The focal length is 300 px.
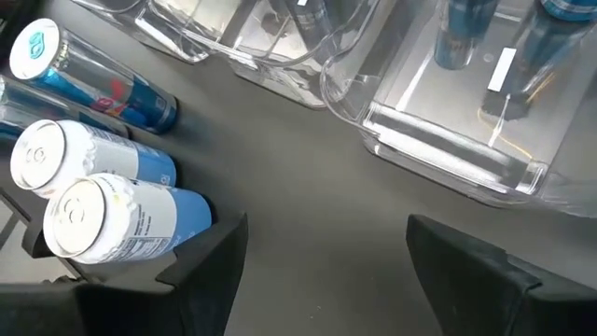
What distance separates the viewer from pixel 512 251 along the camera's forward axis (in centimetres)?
22.4

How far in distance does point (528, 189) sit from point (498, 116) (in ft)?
0.204

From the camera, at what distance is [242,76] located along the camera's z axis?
1.085 feet

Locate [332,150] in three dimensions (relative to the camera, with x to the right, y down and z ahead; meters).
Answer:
(0.032, -0.018, 0.284)

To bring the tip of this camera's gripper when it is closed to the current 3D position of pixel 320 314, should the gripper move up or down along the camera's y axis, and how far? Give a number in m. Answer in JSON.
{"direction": "down", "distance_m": 0.106}

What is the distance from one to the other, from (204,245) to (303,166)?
0.712 feet

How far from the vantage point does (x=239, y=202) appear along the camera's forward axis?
0.305 meters

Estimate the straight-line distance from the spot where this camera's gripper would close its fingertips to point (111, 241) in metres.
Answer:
0.169

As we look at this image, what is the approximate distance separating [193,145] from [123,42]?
203mm

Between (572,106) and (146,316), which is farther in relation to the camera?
(572,106)

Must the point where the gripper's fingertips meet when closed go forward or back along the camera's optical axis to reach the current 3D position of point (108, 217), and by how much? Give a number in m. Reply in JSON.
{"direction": "forward", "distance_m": 0.093}

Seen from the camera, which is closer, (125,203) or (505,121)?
(125,203)

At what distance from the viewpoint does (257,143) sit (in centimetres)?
31.1

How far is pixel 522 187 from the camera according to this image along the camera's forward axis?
0.755ft

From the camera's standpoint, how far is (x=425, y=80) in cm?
27.0

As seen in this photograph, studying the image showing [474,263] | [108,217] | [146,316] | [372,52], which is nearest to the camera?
[146,316]

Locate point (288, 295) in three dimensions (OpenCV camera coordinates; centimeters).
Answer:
(-0.9, 11.3, 27.2)

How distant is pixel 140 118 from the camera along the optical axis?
315 millimetres

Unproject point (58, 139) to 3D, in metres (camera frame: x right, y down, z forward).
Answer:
(-0.184, -0.023, 0.228)

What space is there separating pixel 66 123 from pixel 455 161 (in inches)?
10.96

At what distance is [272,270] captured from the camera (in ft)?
0.920

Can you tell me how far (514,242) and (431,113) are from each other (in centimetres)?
12.0

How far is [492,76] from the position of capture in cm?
25.4

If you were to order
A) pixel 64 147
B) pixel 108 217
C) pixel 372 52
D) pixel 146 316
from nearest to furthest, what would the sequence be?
pixel 146 316, pixel 108 217, pixel 64 147, pixel 372 52

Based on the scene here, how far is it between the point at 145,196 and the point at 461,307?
221 mm

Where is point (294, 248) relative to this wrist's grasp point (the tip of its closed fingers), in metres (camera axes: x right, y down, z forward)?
(-0.014, 0.054, 0.169)

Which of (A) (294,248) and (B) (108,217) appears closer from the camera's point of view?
(B) (108,217)
